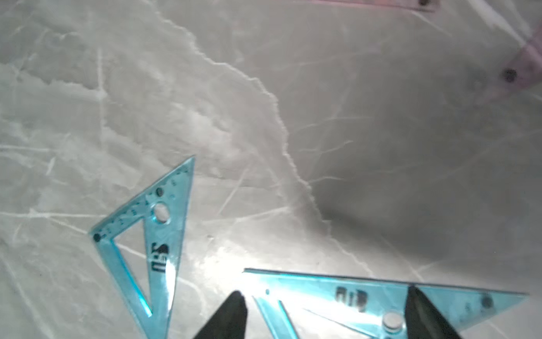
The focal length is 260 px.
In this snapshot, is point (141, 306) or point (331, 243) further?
point (141, 306)

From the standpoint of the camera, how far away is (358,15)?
109 millimetres

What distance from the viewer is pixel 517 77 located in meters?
0.090

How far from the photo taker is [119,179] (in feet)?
0.531

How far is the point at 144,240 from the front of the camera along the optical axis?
0.161m

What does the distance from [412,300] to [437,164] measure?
0.056 metres

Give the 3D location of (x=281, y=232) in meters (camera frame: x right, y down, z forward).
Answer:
(0.006, 0.029, 0.132)

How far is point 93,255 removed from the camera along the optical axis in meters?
0.174

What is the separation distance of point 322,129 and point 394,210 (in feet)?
0.159

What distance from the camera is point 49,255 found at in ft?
0.605

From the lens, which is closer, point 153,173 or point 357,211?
point 357,211

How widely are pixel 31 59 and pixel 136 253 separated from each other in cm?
11.9

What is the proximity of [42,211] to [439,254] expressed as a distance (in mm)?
221

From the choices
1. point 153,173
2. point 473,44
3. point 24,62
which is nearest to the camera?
point 473,44

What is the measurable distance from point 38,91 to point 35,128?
0.020 metres

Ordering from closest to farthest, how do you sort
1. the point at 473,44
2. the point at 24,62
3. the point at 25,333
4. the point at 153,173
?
the point at 473,44 → the point at 153,173 → the point at 24,62 → the point at 25,333

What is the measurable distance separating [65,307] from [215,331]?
0.146m

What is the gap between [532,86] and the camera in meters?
0.088

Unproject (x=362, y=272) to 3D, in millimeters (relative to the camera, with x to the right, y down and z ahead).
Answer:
(44, 46, 121)

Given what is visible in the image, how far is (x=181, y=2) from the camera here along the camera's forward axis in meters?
0.137

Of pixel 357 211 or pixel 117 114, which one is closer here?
pixel 357 211

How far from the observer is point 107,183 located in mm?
165

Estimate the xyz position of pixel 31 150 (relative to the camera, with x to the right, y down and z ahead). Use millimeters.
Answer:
(-136, -11, 180)
